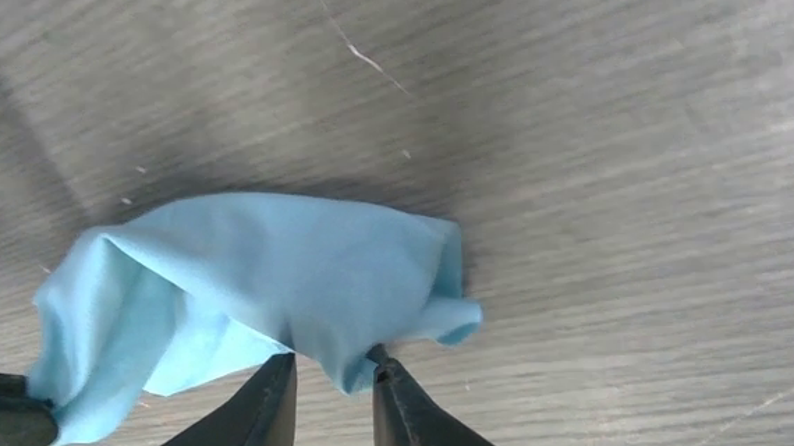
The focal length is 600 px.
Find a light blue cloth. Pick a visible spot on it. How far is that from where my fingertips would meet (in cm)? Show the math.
Where the fingertips would meet: at (330, 369), depth: about 14.9 cm
Light blue cloth: at (240, 278), depth: about 13.2 cm
Ahead = object depth - fingertip depth = 13.2 - 14.9 = -1.7 cm
Right of the fingertips: about -1.9 cm
Down from the fingertips: about -2.2 cm
Straight-line distance = sqrt(ahead^2 + right^2 + down^2) = sqrt((-1.7)^2 + (-1.9)^2 + (-2.2)^2) = 3.4 cm
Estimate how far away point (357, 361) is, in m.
0.135
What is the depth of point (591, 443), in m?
0.163
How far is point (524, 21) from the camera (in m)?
0.113
